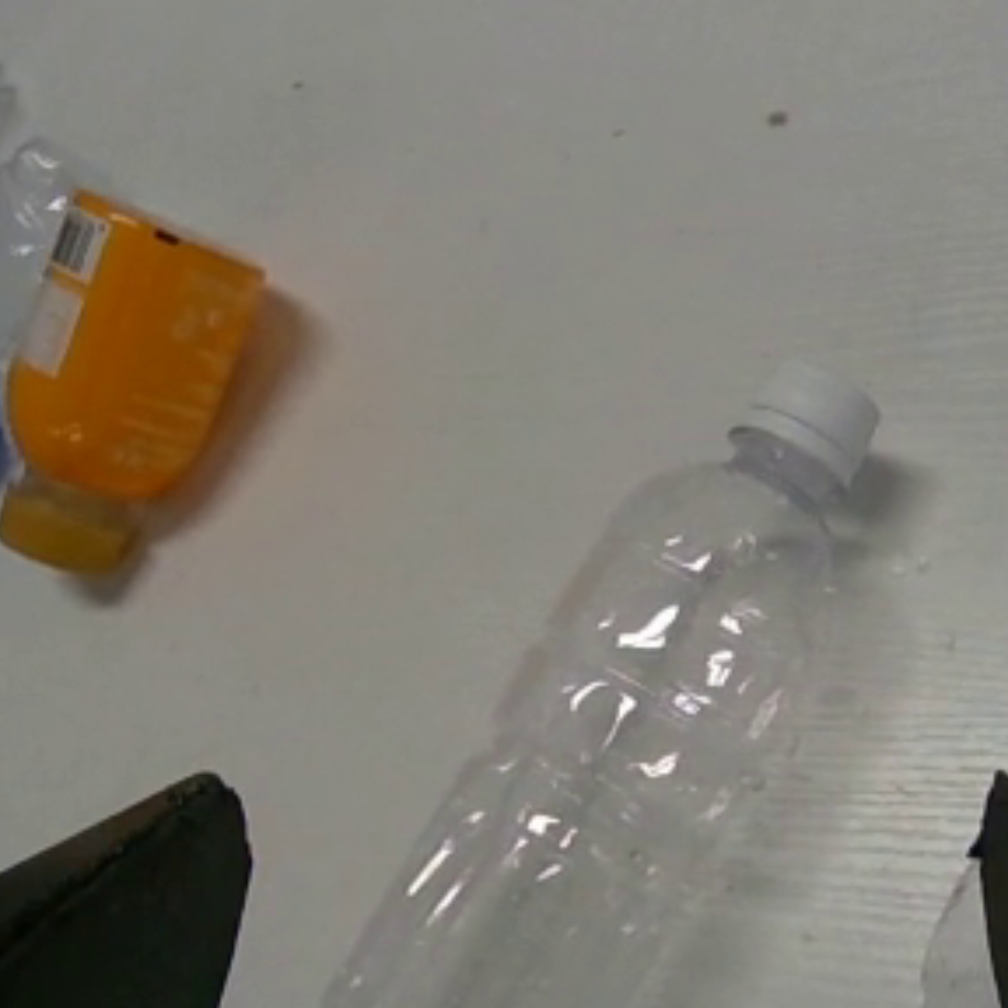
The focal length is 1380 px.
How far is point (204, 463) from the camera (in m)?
0.472
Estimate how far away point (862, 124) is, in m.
0.402
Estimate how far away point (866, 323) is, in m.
0.380
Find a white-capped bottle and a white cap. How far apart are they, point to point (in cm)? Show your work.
White-capped bottle: pixel (484, 988), depth ≈ 31.4 cm
White cap: pixel (820, 411), depth ≈ 33.0 cm
Gap across the image ≈ 15.6 cm
Depth gap = 33.0 - 31.4 = 1.6 cm
Straight-line distance = sqrt(gap across the image^2 + depth gap^2) = sqrt(15.6^2 + 1.6^2) = 15.7 cm
